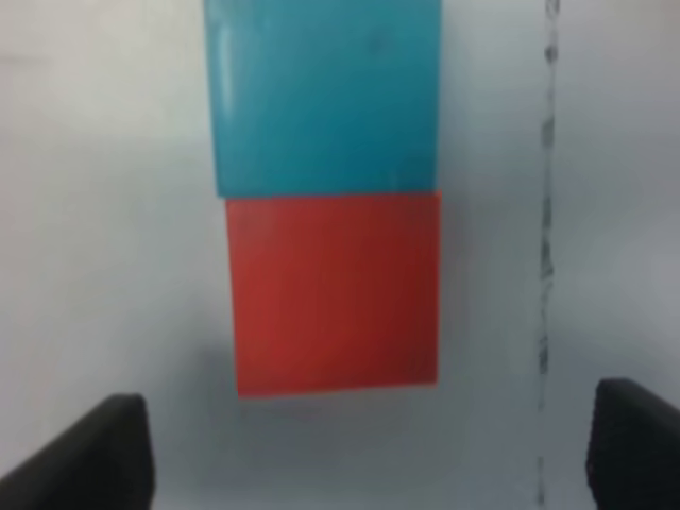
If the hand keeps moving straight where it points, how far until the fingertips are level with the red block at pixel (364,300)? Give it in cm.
1.5 centimetres.
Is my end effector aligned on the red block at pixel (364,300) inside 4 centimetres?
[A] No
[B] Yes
B
